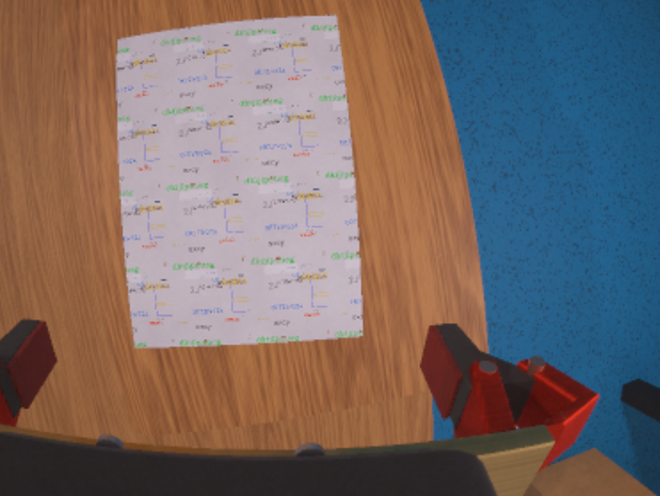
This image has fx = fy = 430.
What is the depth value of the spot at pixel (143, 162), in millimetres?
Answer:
Around 354 millimetres
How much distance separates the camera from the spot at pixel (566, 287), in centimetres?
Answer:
Around 115.8 centimetres
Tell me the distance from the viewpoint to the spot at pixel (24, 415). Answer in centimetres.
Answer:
Around 35.2 centimetres
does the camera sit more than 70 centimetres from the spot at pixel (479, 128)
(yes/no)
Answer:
Yes
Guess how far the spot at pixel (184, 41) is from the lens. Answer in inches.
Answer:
Around 13.8 inches
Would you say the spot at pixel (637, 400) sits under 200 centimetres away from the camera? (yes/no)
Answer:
Yes
